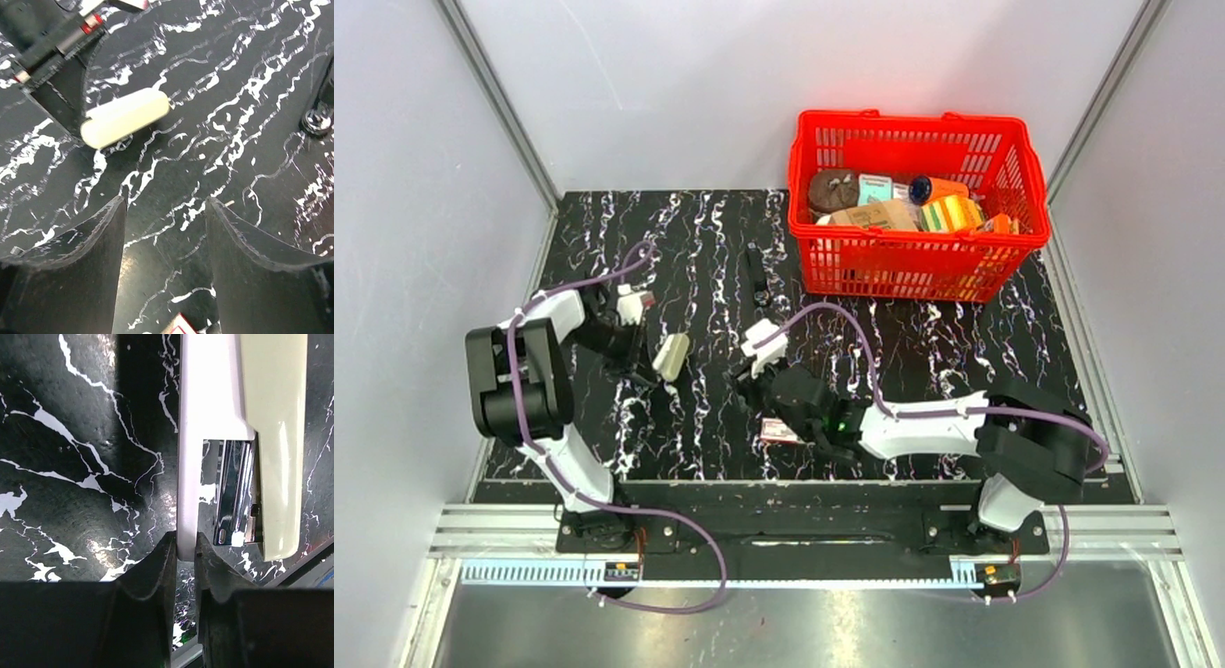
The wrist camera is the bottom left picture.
Where along the depth axis is the shiny metal staple track near (231,498), counting from the camera? About 11.1 cm
From the camera's point of view, is pixel (274,359) or pixel (43,531) farther away? Pixel (43,531)
Along the viewing direction, how far away is pixel (235,425)? About 9.3 cm
I'd like to know which is nearer the camera: pixel (84,431) or pixel (254,390). Pixel (254,390)
